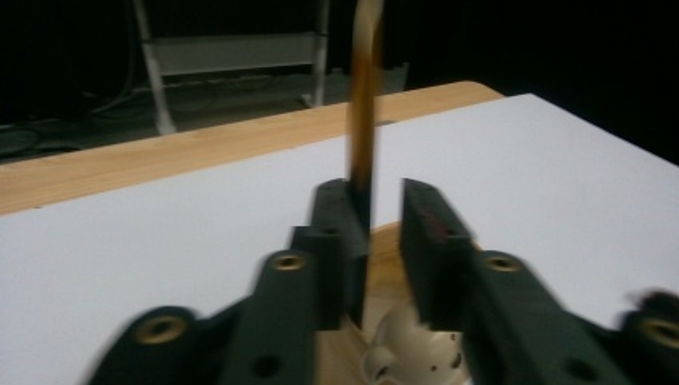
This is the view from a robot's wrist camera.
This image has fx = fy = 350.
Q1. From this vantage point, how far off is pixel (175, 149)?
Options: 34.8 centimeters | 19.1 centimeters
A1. 34.8 centimeters

